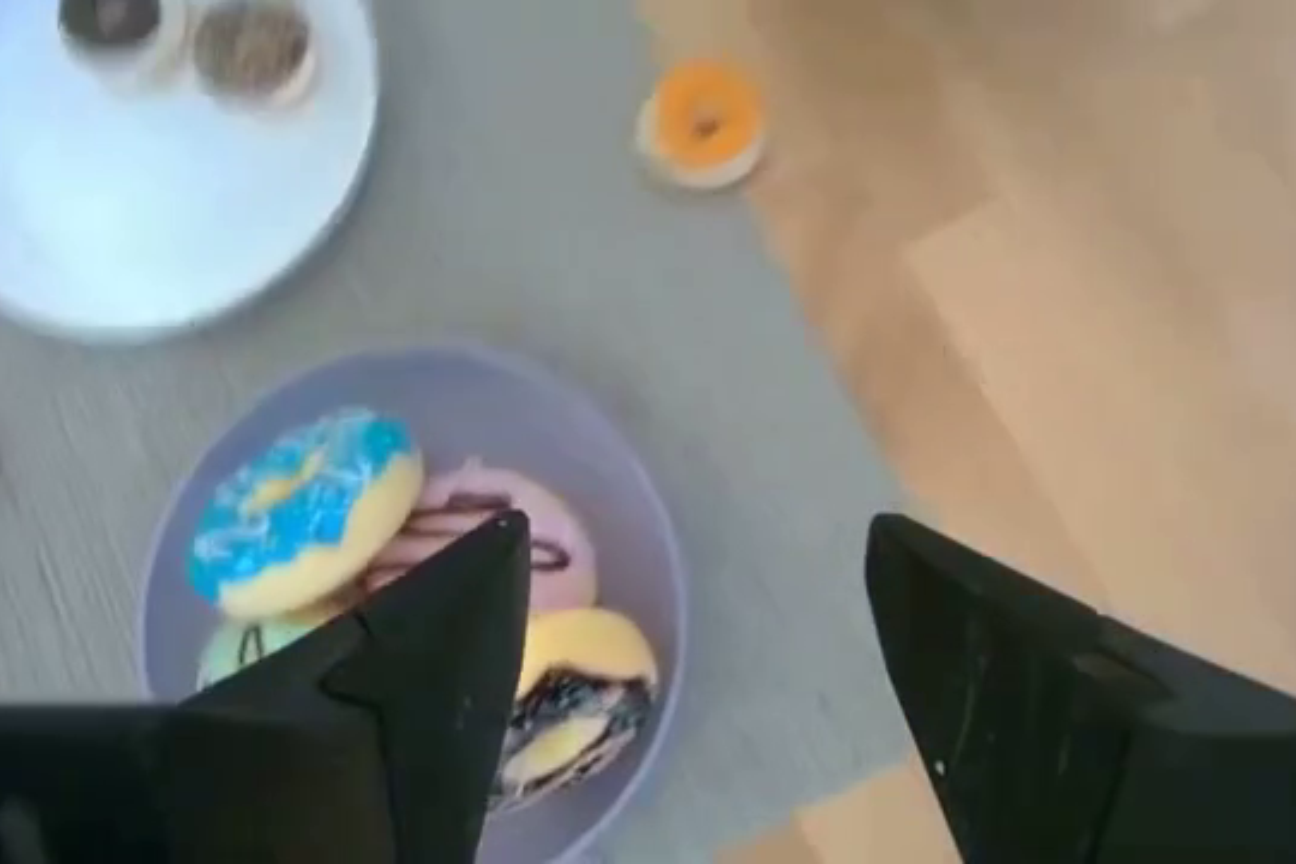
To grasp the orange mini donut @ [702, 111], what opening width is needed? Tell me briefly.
The width of the orange mini donut @ [702, 111] is 5.0 cm.
